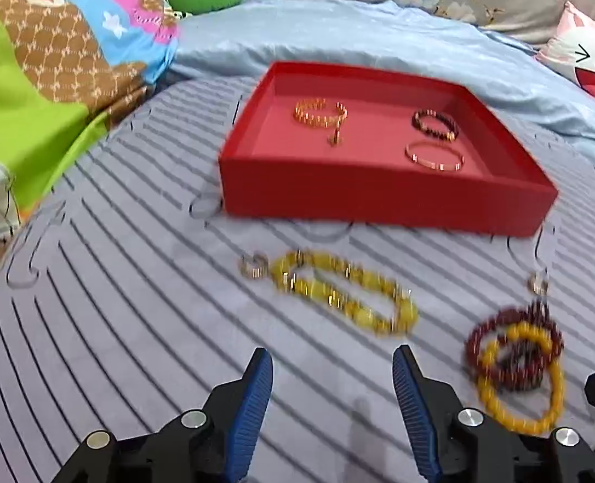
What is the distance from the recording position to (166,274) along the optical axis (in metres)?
0.201

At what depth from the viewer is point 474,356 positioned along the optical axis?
157 mm

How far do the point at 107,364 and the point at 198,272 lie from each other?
0.080 m

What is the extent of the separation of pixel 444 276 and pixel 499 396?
0.280 ft

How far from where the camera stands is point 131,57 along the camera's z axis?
1.461ft

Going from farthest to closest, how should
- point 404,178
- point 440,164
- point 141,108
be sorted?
point 141,108 → point 440,164 → point 404,178

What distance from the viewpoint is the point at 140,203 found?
25.0cm

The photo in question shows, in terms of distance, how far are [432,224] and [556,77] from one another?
1026mm

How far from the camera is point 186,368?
15.8 cm

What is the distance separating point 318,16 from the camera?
0.787 meters

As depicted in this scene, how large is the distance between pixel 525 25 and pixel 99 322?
153.2 centimetres

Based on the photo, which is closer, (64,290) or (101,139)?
(64,290)

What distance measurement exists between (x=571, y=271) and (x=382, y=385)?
0.625 feet

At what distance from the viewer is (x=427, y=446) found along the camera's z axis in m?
0.067

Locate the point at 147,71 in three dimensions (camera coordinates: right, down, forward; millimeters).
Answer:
(-245, -274, 453)

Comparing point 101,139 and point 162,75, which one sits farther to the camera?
point 162,75

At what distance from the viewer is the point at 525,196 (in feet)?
0.644

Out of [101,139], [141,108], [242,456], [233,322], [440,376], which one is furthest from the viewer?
[141,108]

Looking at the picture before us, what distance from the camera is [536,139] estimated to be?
379 millimetres

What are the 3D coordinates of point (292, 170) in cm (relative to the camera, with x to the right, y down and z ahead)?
(-0.4, -4.4, 20.3)

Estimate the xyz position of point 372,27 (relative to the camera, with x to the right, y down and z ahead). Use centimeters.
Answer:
(17.1, -53.6, 70.1)

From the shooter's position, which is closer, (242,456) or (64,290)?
(242,456)

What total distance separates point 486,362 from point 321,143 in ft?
0.785
